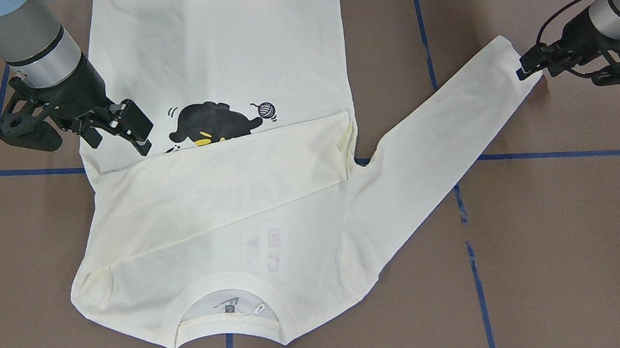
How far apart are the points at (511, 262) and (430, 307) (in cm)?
15.7
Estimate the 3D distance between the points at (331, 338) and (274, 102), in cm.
39.7
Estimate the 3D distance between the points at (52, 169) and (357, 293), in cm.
53.9
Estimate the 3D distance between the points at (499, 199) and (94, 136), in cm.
68.4
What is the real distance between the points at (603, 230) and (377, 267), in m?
0.40
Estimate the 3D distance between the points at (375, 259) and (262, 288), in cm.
18.5
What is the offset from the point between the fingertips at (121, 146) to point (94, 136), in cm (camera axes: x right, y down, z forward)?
-4.3, -1.4, 0.7
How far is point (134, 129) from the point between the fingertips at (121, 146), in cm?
10.2
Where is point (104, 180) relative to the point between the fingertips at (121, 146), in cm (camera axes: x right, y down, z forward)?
-5.3, 6.4, 8.9
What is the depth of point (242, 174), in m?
0.82
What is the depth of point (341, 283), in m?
0.75
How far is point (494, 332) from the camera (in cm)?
74.5
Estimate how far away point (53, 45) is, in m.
0.54
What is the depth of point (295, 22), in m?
0.96
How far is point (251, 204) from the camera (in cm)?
80.5
